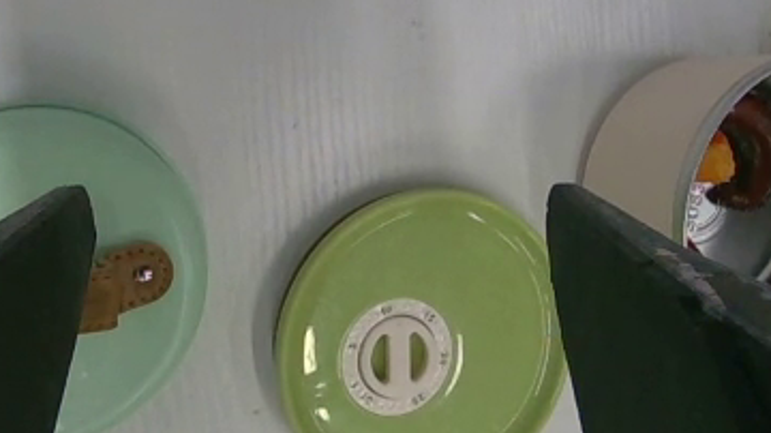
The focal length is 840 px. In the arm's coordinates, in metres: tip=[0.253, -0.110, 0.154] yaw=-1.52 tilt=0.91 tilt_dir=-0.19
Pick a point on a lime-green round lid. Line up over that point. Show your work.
Lime-green round lid: at (422, 371)
Going straight down, the gripper lands at: (197, 147)
Error right in the image ≈ 0.080 m
Error up in the image ≈ -0.084 m
Image right, in the arm's axes = (cos(yaw), sin(yaw)) = (cos(-1.52), sin(-1.52)) = (0.051, -0.999)
Image up, in the arm's axes = (-sin(yaw), cos(yaw)) = (0.999, 0.051)
Move = error right * image right + error up * image up = 0.080 * (0.051, -0.999) + (-0.084) * (0.999, 0.051) = (-0.080, -0.084) m
New position = tip + move = (0.253, -0.110) + (-0.080, -0.084) = (0.173, -0.194) m
Distance to move = sqrt((-0.080)^2 + (-0.084)^2) = 0.116 m
Already lined up (within 0.02 m)? 0.116 >= 0.02, so no
